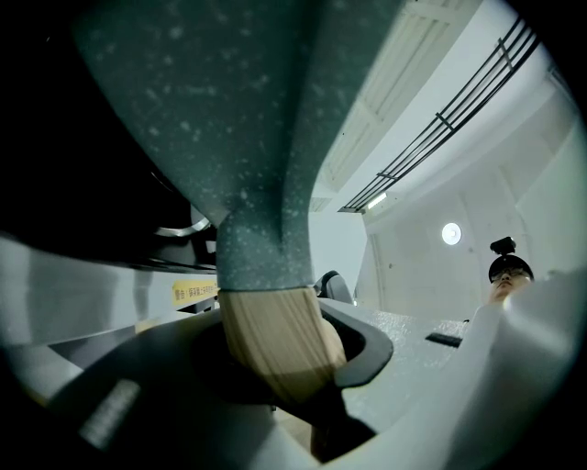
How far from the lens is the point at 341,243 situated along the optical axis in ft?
11.15

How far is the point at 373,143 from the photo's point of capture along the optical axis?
62.53 inches

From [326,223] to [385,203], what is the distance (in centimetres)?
265.6

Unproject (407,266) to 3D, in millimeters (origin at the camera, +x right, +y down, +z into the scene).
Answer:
(3822, 1120, 3797)

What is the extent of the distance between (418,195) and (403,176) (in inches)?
47.41

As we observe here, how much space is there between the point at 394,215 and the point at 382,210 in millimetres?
449

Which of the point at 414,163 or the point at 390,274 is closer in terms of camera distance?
the point at 414,163

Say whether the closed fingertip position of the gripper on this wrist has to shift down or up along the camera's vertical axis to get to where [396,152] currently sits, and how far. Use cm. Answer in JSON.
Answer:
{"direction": "up", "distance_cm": 127.1}

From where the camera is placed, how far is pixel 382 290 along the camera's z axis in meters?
4.84

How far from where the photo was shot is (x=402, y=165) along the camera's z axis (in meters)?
2.04

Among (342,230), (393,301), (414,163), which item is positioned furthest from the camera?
(393,301)

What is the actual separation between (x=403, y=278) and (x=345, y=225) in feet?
9.90

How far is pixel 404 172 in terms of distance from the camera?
219.9 centimetres

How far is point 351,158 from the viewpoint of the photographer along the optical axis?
7.190 feet

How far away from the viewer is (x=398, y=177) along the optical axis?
2.37 m

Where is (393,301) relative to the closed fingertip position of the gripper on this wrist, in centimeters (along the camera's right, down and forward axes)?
(371.2, 250.3, 410.1)

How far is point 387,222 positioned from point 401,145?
143.22 inches

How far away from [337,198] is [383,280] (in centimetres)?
422.0

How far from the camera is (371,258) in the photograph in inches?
219.58

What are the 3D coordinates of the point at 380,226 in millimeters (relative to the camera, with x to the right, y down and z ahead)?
(3349, -271, 4836)

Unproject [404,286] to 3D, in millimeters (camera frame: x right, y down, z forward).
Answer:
(3809, 1835, 3805)

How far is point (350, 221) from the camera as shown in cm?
364.3

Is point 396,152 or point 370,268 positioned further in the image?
point 370,268

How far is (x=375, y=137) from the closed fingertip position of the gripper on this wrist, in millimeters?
2301

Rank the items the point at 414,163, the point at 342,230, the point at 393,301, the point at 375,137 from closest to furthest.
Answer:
the point at 375,137, the point at 414,163, the point at 342,230, the point at 393,301

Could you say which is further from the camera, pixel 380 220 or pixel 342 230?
pixel 380 220
